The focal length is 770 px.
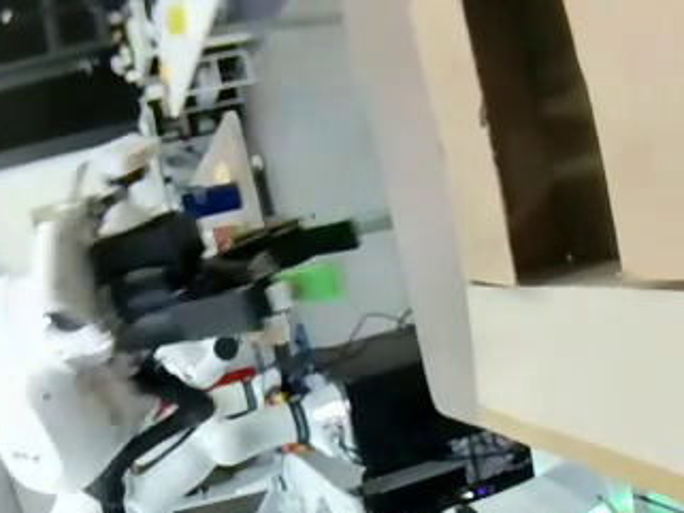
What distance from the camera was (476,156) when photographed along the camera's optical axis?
1.930 feet

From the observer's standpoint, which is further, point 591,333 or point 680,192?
point 591,333

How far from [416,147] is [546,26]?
339 millimetres

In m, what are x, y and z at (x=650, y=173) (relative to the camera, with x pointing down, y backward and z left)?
(-0.049, -0.398, -0.165)

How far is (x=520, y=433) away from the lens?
22.68 inches

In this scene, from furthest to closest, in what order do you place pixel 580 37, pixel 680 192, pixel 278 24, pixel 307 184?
1. pixel 307 184
2. pixel 278 24
3. pixel 580 37
4. pixel 680 192

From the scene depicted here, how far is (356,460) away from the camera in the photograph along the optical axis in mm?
1966

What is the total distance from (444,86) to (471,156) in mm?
63

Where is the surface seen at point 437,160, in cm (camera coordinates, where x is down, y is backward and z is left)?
(-11.3, -90.0, -11.1)

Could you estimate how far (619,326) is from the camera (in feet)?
1.483

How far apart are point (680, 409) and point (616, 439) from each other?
0.070m

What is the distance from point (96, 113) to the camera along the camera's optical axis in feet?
17.919

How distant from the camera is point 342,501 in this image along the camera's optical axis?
6.708 ft

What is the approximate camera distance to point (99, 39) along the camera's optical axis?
17.919 feet

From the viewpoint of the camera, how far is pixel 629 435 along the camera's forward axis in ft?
1.462

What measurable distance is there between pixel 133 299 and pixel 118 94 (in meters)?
5.382

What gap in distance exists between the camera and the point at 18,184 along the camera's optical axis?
5211 millimetres

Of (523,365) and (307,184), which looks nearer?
(523,365)

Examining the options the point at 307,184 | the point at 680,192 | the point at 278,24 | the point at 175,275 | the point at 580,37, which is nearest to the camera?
the point at 680,192

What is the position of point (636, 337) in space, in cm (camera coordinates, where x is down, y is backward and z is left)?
(4.4, -43.6, -17.3)

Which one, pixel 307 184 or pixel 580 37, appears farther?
pixel 307 184

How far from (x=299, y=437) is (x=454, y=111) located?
1.575 metres

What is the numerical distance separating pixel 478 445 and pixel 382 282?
1.277 metres
